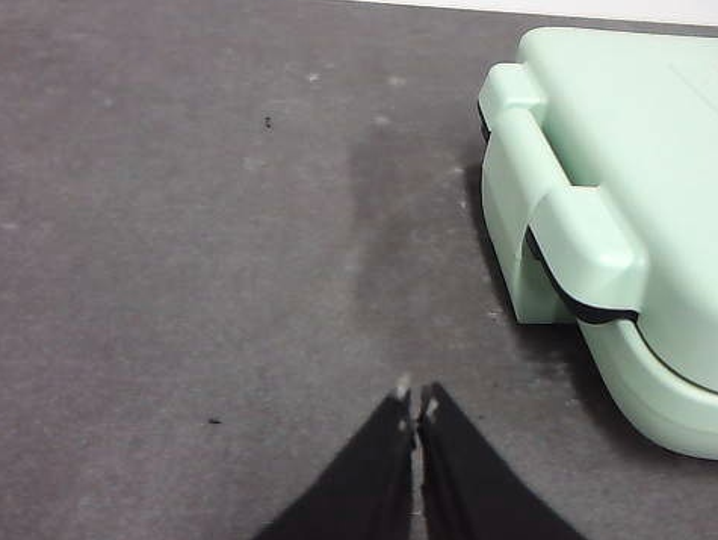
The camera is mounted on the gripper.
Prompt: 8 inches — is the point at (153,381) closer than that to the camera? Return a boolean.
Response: false

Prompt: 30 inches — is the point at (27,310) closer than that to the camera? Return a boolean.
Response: true

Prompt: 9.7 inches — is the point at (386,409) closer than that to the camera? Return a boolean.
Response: true

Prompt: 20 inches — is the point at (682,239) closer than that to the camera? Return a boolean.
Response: true

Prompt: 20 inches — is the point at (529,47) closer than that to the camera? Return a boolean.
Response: true

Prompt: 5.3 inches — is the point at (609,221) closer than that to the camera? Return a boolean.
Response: false

